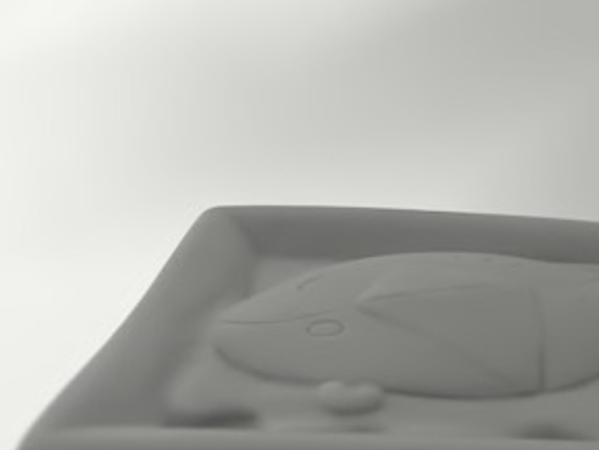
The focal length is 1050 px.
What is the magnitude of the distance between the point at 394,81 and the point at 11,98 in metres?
0.073

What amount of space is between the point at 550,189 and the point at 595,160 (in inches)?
0.41

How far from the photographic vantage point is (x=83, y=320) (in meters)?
0.222

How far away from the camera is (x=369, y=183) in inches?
8.06

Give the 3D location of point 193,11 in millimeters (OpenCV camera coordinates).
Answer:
(-19, -40, 201)

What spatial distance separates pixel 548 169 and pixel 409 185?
27mm

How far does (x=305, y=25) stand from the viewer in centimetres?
19.8

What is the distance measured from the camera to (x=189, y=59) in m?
0.203

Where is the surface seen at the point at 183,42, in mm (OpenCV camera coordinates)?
(-21, -34, 202)

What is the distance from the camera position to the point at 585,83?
19.3cm

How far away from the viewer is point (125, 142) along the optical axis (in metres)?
0.210

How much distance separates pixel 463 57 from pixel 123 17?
0.064 m

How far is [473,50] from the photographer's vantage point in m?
0.195

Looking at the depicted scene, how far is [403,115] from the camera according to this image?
0.200 metres

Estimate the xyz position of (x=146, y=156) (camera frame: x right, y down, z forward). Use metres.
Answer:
(-0.029, -0.013, 0.210)

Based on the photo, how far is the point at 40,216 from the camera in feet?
0.711
